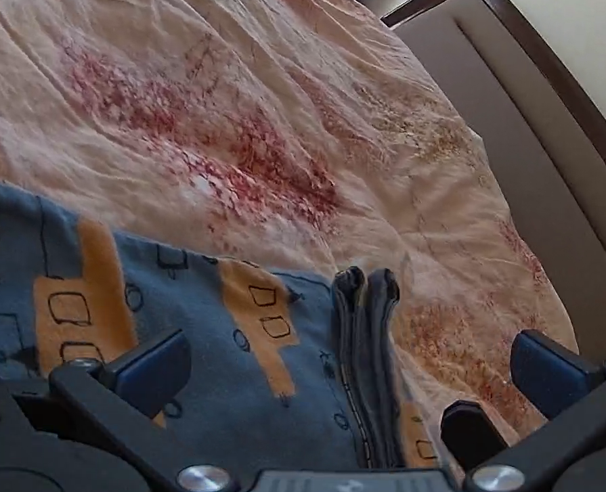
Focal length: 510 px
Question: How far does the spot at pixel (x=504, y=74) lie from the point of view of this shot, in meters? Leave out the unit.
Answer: 1.633

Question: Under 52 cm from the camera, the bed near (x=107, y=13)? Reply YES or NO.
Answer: YES

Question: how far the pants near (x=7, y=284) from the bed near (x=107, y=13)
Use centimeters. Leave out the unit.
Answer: 18.6

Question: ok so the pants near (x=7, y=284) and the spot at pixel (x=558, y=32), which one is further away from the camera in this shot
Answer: spot at pixel (x=558, y=32)

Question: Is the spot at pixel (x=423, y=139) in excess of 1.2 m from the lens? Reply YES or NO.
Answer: NO

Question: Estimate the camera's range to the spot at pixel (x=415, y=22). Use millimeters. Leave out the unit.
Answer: 1865

